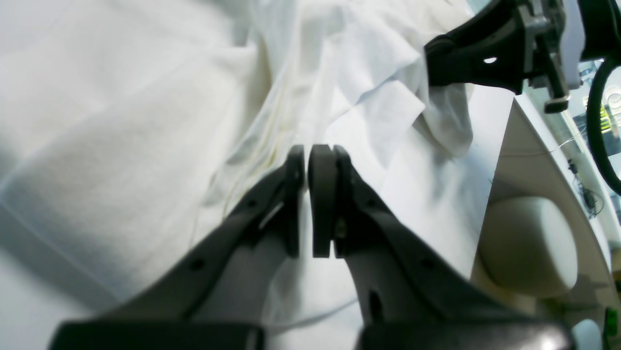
Q1. Find the depth of the point at (x=582, y=251). A rough figure will do.
A1. 117cm

Q2. Work out which of the point at (x=65, y=255) and the point at (x=174, y=149) is closer to the camera.
A2. the point at (x=65, y=255)

Q3. distance camera the point at (x=83, y=15)
A rough figure will do.
A3. 12cm

Q4. Range to the point at (x=206, y=140)? A rough figure will do.
A4. 13cm

Q5. In this picture, how far from the camera is the point at (x=525, y=57)? A rough figure will do.
A5. 18cm

Q6. Is it more than 34cm from the camera to the point at (x=438, y=97)? Write 1 for yes and 0 for no.
A6. 0

